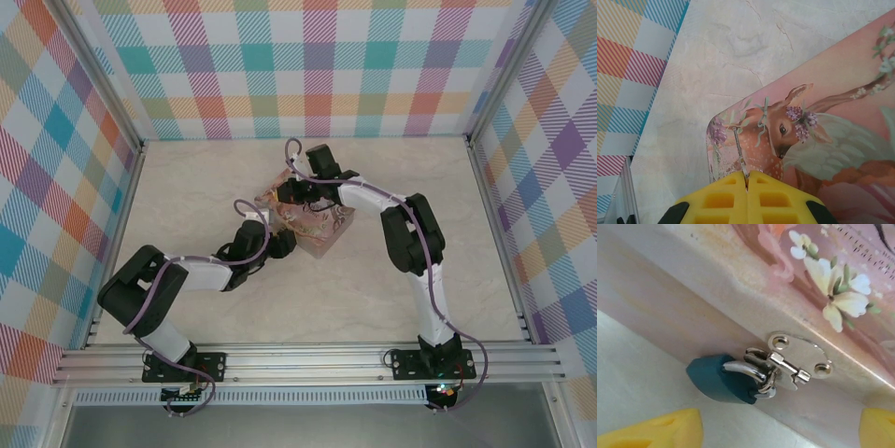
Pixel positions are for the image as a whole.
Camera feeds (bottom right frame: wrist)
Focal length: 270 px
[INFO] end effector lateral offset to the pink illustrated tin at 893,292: right by 4.3 centimeters
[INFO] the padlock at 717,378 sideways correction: left by 2.4 centimeters
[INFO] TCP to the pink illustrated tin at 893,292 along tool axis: 2.9 centimeters
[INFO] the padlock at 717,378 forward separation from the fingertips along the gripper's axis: 1.6 centimeters
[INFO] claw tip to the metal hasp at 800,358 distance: 2.5 centimeters
